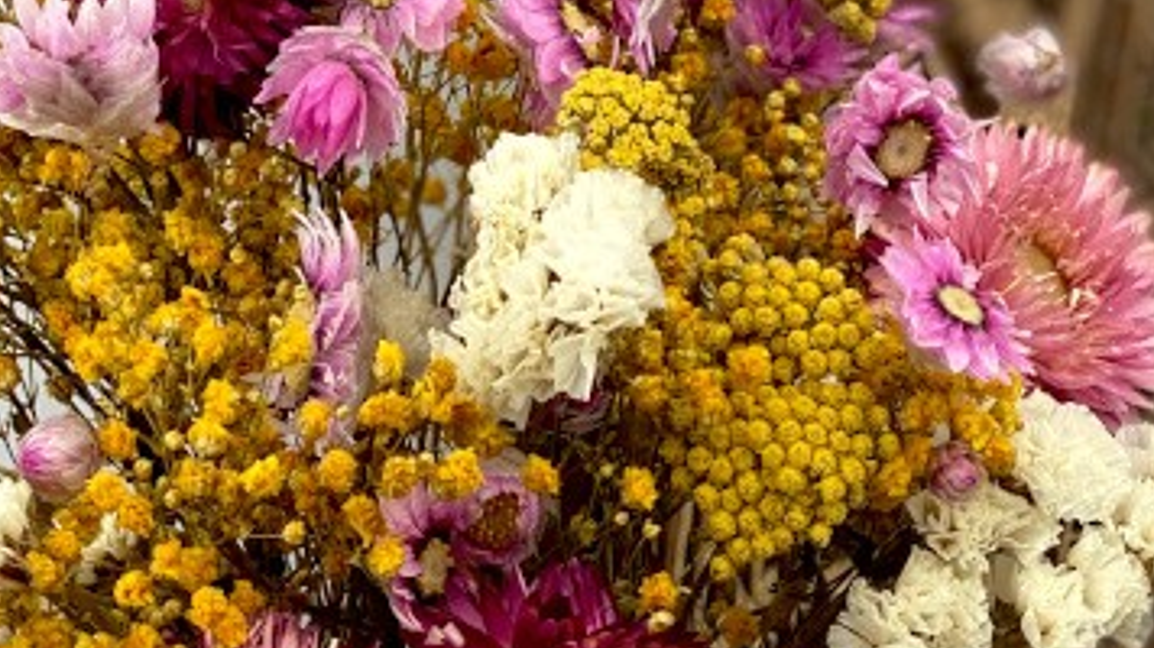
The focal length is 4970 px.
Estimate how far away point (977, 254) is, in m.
0.624
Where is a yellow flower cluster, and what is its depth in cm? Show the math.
Position in the image: (782, 361)
Opposite edges: (743, 95), (808, 549)
Size in the image = √((808 - 743)² + (549 - 95)²) = 459 px
Actual size ≈ 5.7 cm
Distance = focal length · actual size / size in the image = 4970 · 5.7 / 459 = 61.7 cm
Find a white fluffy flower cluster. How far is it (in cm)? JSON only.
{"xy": [1048, 555], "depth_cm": 62.8}
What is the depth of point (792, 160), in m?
0.642
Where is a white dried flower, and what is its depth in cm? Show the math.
Position in the image: (552, 270)
Opposite edges: (507, 419), (578, 144)
Size in the image = √((578 - 507)² + (419 - 144)²) = 284 px
Actual size ≈ 3.4 cm
Distance = focal length · actual size / size in the image = 4970 · 3.4 / 284 = 59.5 cm
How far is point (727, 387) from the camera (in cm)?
61.1
